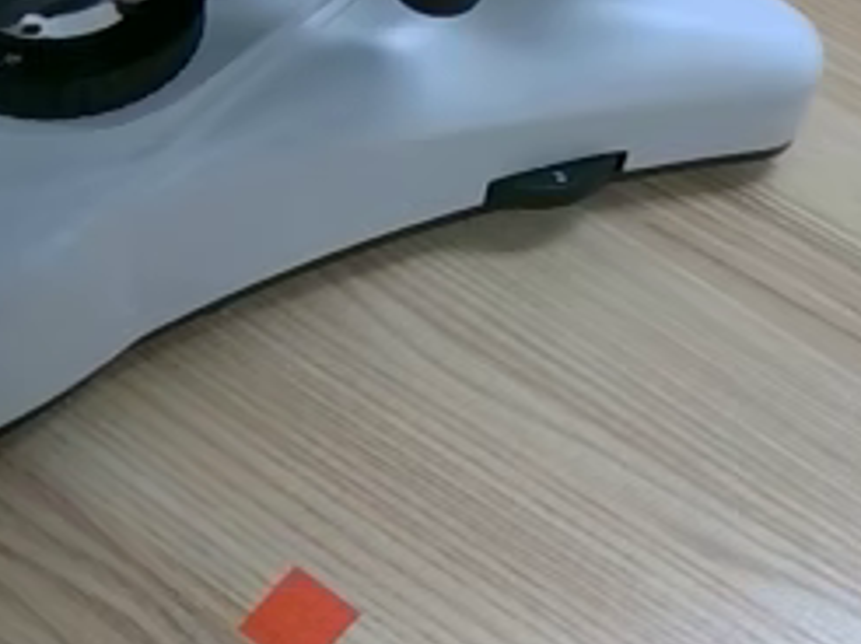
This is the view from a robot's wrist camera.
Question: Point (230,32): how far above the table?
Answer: Measured up from the table, point (230,32) is at 7.5 centimeters.

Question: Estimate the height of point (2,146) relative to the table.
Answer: Relative to the table, the height of point (2,146) is 7.0 centimeters.

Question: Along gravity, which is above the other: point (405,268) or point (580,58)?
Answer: Of point (405,268) and point (580,58), point (580,58) is higher.

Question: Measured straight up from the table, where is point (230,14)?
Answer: Measured up from the table, point (230,14) is at 7.6 centimeters.

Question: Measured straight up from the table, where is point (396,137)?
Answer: Measured up from the table, point (396,137) is at 5.0 centimeters.

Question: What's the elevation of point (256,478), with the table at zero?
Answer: Point (256,478) is 0.0 centimeters above the table.

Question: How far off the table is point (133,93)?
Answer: Relative to the table, the height of point (133,93) is 7.7 centimeters.

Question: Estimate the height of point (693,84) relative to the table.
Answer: Measured up from the table, point (693,84) is at 4.2 centimeters.

